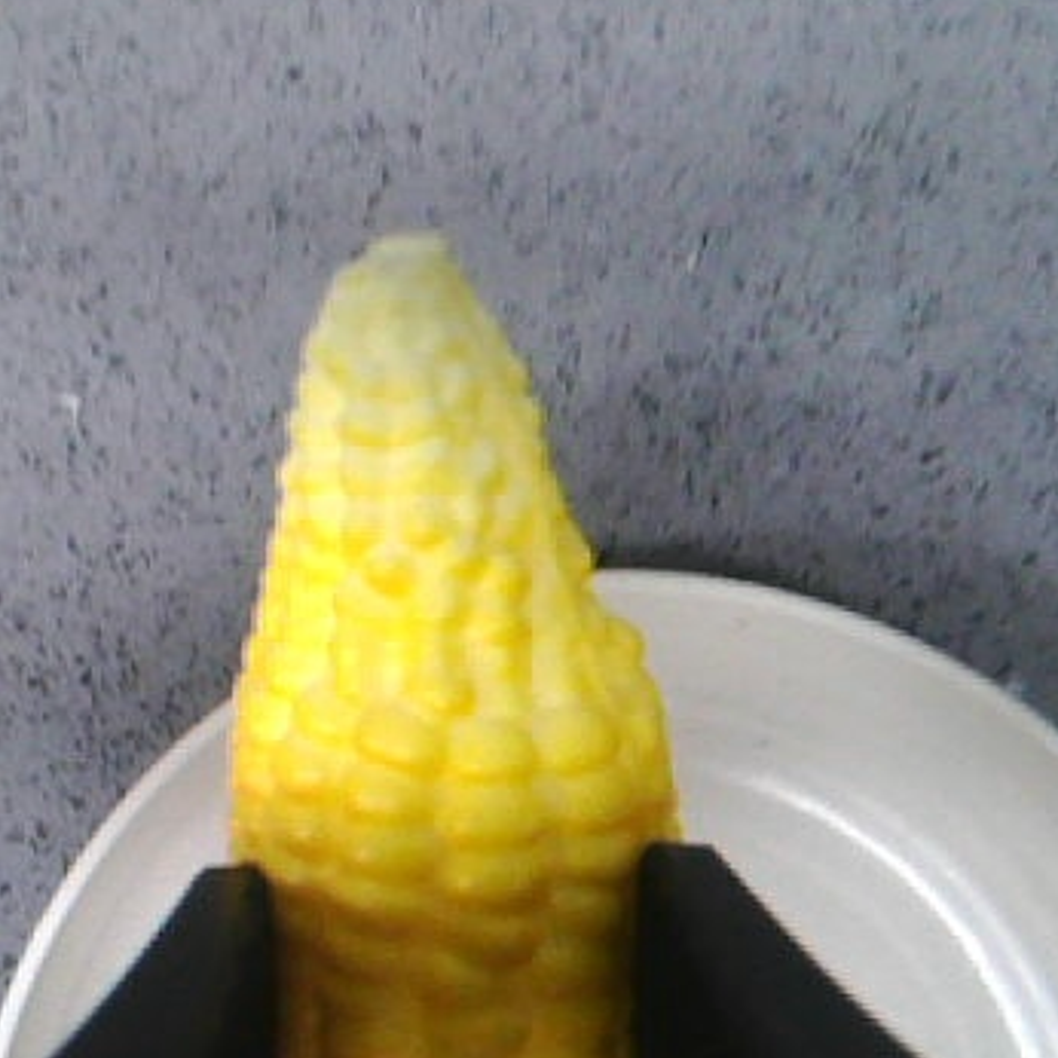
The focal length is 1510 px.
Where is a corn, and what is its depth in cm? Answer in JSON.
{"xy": [454, 772], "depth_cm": 10.7}
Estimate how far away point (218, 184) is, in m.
0.275
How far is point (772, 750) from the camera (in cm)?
24.3
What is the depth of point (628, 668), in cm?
11.5
